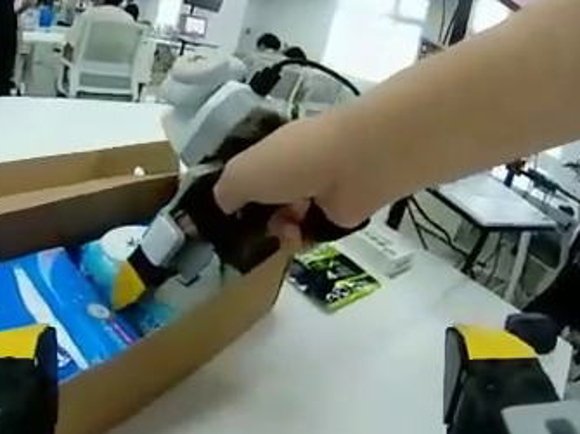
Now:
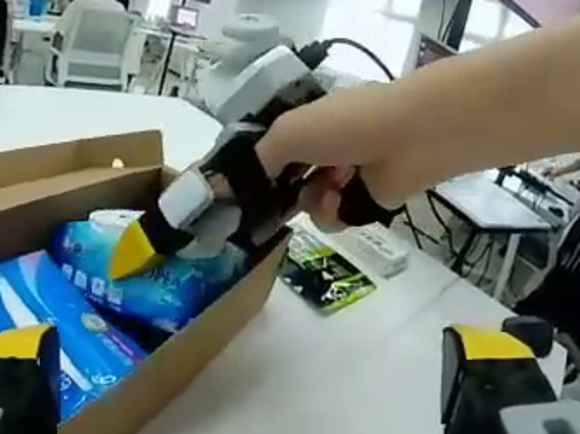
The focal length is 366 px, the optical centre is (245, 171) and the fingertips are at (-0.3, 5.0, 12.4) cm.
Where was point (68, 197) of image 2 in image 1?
[83, 200]
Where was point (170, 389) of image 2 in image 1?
[175, 375]
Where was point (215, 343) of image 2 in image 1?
[221, 334]
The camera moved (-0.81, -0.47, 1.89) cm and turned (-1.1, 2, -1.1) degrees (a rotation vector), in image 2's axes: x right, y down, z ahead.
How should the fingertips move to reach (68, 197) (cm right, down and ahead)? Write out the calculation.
Match in image 1: (83, 200)
Lens distortion: too large to triangulate
Estimated depth ~ 26.5 cm
Right of the camera ~ -14.0 cm
Down from the camera ~ 2.1 cm
Offset = (right, down, depth) - fingertips = (-14.0, 2.1, 26.5) - (-0.3, 5.0, 12.4) = (-13.7, -2.9, 14.1) cm
Would closing now pinch that exact spot? no
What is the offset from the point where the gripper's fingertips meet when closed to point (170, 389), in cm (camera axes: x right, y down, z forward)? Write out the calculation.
Match in image 1: (175, 375)
Lens distortion: too large to triangulate
Estimated depth ~ 20.3 cm
Right of the camera ~ -4.9 cm
Down from the camera ~ 14.2 cm
Offset = (right, down, depth) - fingertips = (-4.9, 14.2, 20.3) - (-0.3, 5.0, 12.4) = (-4.6, 9.2, 7.9) cm
Would closing now pinch that exact spot? no
